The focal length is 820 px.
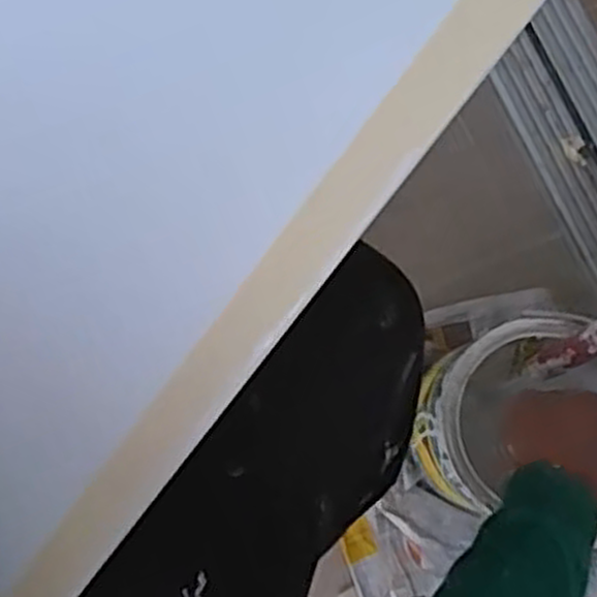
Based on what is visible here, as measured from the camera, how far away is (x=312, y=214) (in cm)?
33.1

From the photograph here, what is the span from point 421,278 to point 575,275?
16.4 cm

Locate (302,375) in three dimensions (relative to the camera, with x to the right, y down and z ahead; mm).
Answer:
(2, 37, 404)

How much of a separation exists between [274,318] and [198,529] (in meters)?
0.12

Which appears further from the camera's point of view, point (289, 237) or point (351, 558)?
point (351, 558)

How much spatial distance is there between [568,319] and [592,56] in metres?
0.36

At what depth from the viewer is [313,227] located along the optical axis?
1.087ft

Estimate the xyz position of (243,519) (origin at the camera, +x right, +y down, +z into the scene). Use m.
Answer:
(-0.027, 0.105, 0.403)

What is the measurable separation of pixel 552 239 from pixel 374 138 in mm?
630

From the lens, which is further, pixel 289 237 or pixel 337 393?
pixel 337 393

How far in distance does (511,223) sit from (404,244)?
4.77 inches

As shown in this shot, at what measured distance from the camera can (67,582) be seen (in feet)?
1.27

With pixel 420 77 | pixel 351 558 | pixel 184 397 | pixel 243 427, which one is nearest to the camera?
pixel 420 77

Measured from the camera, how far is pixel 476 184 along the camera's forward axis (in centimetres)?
91.3

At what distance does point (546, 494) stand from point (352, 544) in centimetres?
34.3

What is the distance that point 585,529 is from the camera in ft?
1.67

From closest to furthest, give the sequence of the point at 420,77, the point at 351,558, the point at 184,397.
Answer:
the point at 420,77 < the point at 184,397 < the point at 351,558

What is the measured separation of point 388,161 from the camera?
321 millimetres

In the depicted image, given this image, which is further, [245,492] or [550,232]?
[550,232]

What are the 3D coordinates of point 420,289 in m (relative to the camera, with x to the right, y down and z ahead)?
(0.133, -0.011, 0.895)

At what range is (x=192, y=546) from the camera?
401mm

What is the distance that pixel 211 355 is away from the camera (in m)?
0.35

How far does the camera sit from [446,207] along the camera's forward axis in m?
0.91
